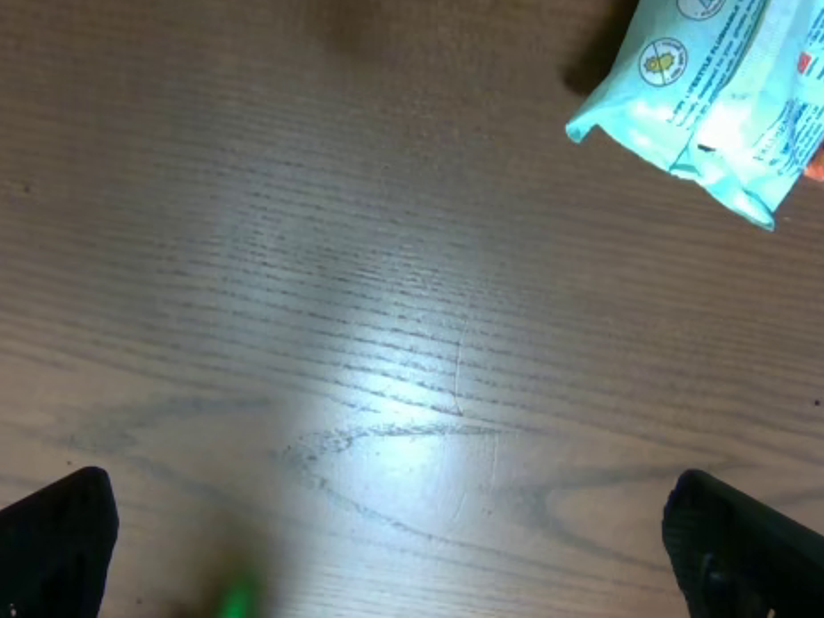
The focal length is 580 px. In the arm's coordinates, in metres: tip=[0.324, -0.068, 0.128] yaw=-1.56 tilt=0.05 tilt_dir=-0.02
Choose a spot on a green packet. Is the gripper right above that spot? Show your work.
Green packet: at (750, 50)
Going straight down, the gripper lands at: (382, 239)
Error right in the picture ≈ 0.103 m
Error up in the picture ≈ 0.070 m
Picture right, in the arm's axes = (cos(yaw), sin(yaw)) = (cos(-1.56), sin(-1.56)) = (0.011, -1.000)
Picture up, in the arm's axes = (-sin(yaw), cos(yaw)) = (1.000, 0.011)
Move = error right × picture right + error up × picture up = 0.103 × (0.011, -1.000) + 0.070 × (1.000, 0.011) = (0.071, -0.102) m
Target = tip + move = (0.324, -0.068) + (0.071, -0.102) = (0.395, -0.170) m
Length of the move = √(0.071² + (-0.102)²) = 0.124 m
Lined up (within 0.02 m)? 0.124 ≥ 0.02, so no
